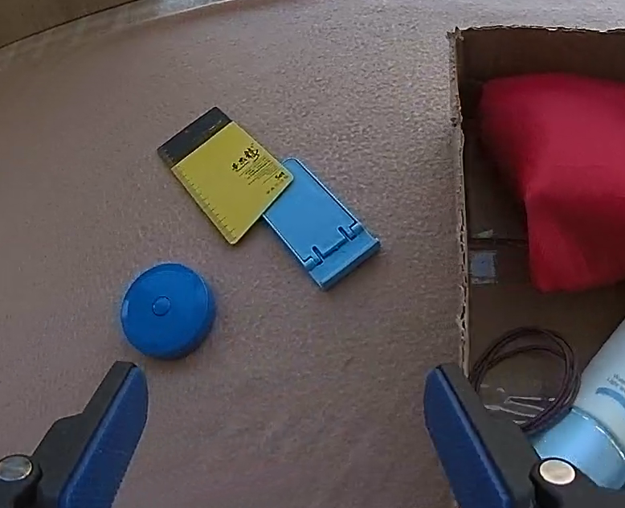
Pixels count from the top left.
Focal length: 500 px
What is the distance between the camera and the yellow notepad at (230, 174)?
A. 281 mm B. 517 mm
A
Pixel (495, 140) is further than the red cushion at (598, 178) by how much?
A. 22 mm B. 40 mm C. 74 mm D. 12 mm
B
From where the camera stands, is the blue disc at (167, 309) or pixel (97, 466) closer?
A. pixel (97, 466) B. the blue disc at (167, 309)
A
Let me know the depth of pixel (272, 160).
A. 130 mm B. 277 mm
B
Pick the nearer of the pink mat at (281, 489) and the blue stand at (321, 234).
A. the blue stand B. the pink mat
B
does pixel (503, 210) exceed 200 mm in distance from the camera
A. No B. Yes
B
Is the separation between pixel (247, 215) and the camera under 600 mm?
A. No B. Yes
B
